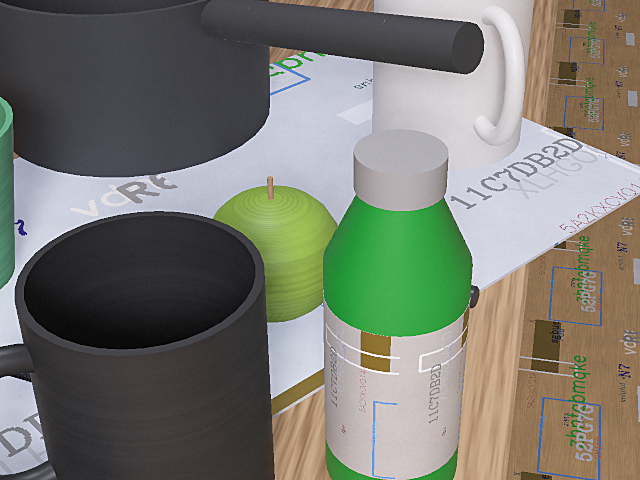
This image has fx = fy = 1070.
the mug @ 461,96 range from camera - 57.1 cm
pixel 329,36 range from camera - 49.3 cm
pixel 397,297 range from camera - 34.0 cm
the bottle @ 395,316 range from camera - 34.3 cm
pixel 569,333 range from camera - 195.9 cm
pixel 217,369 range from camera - 33.5 cm
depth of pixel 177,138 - 58.8 cm
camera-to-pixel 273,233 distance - 44.8 cm
